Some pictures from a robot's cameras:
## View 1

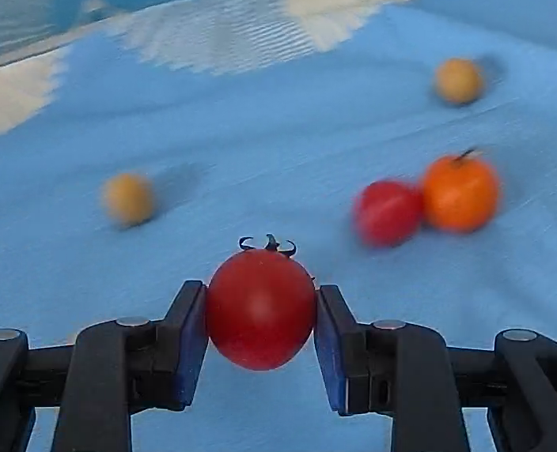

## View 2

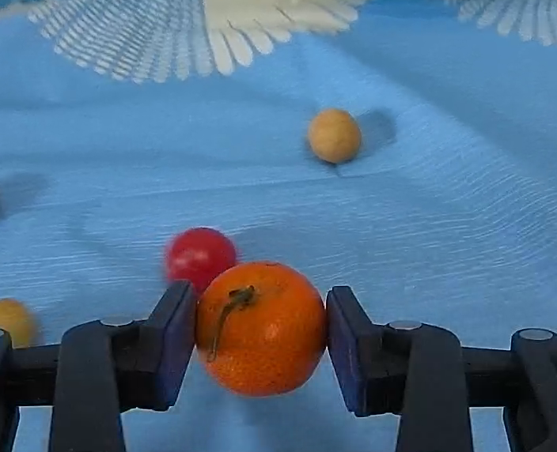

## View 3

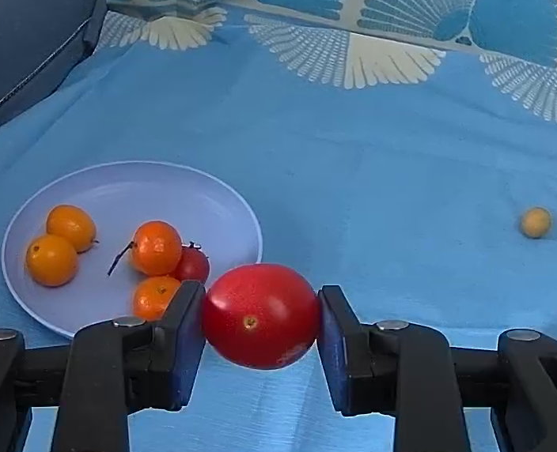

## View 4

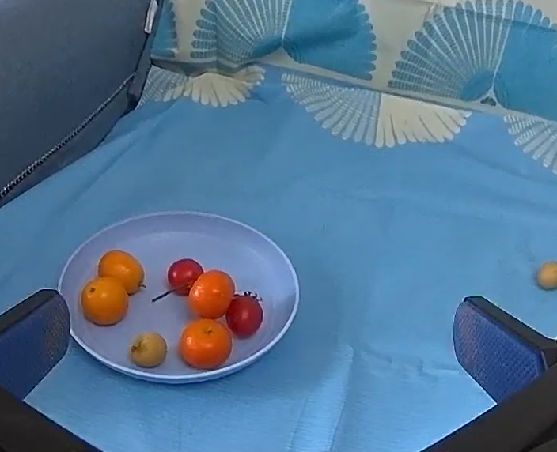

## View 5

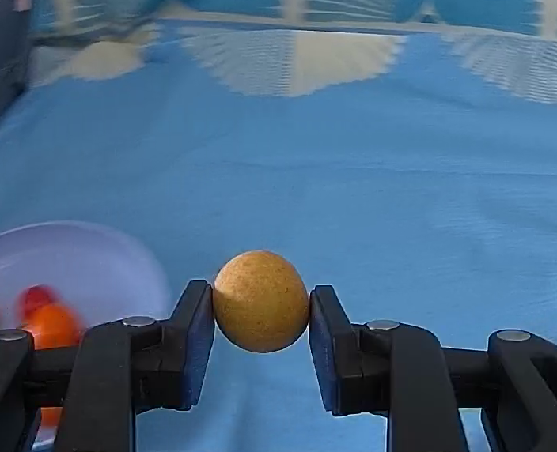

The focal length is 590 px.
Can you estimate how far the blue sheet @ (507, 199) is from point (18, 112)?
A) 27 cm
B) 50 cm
B
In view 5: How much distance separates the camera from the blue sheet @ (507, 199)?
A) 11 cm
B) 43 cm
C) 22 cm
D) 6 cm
B
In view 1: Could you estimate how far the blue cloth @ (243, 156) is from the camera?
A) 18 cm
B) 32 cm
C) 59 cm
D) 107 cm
B
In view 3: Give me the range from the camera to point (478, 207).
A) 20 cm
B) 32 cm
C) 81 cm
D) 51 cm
D
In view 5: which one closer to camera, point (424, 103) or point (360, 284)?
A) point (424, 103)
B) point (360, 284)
B
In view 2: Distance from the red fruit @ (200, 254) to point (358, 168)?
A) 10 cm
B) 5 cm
A
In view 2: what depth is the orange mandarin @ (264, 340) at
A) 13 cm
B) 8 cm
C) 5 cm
A
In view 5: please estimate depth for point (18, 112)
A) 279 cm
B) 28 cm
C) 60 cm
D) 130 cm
C
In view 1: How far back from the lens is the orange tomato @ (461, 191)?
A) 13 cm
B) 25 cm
B
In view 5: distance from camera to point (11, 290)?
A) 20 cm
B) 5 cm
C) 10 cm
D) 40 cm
D
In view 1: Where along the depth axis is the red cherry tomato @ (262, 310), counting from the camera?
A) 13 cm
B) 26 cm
A
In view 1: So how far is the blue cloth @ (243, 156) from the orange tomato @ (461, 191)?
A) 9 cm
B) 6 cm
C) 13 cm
C
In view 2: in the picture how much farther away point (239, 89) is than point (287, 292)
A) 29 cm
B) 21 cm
B
